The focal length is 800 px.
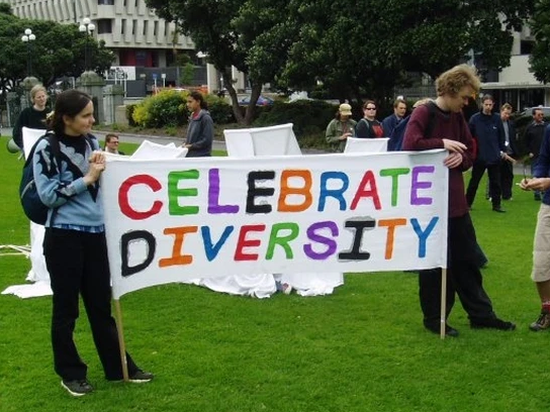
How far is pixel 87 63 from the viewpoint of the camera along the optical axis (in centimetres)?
4940

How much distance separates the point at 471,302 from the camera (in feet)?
21.1

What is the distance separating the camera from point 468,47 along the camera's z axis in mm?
23626

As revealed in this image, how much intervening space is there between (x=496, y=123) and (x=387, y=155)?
7514 millimetres

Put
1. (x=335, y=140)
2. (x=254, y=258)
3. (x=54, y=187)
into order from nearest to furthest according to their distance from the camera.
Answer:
(x=54, y=187), (x=254, y=258), (x=335, y=140)

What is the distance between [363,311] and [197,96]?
4320 mm

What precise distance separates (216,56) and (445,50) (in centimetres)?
1376

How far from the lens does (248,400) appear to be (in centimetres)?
507

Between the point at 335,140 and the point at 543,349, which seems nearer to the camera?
the point at 543,349

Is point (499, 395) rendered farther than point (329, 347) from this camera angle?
No

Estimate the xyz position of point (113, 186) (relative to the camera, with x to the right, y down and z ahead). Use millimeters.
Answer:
(-1060, -130, 5258)

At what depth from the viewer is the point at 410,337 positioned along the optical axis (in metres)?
6.28

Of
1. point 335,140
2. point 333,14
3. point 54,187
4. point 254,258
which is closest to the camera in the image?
point 54,187

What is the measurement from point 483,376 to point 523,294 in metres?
2.45

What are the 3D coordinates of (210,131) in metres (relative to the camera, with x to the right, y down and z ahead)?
(-0.83, -0.96, 10.35)

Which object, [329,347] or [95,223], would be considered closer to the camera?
[95,223]

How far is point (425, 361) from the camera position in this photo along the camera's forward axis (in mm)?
5741

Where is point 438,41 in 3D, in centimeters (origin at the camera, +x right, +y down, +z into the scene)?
(467, -470, 2308)

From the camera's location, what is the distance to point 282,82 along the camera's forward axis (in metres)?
27.5

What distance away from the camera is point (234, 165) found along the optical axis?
5688mm

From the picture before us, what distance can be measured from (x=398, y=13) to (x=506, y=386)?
19.8 metres

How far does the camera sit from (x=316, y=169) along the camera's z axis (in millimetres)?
5809

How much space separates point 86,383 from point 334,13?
2165cm
